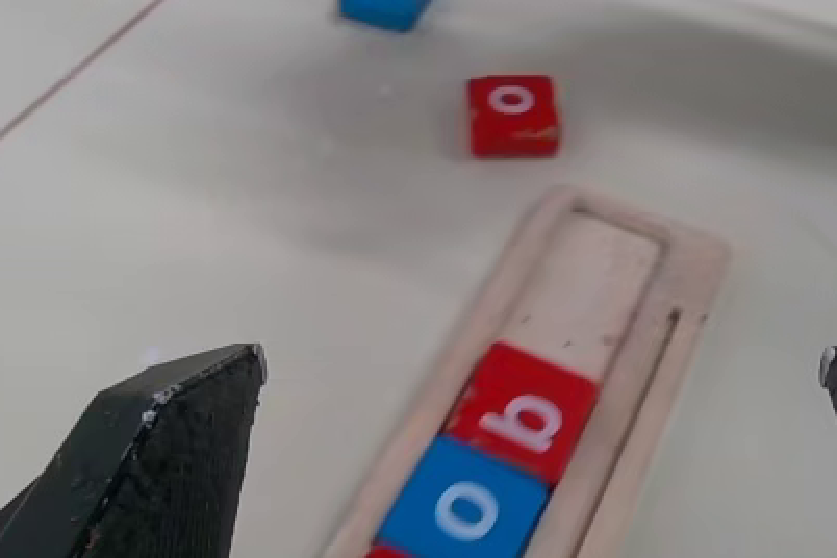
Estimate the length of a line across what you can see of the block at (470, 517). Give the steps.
Actual size ≈ 3.0 cm
Edge pixels: (407, 485), (524, 545)
Size in pixels = √((524 - 407)² + (545 - 485)²) = 131 px
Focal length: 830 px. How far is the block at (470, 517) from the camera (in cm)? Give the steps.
Depth = focal length · actual size / size in pixels = 830 · 3.0 / 131 = 19.0 cm
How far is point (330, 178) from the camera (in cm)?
26.3
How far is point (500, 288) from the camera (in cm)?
23.7
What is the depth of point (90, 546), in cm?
6.1
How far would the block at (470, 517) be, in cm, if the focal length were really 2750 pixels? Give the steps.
Depth = focal length · actual size / size in pixels = 2750 · 3.0 / 131 = 63.0 cm
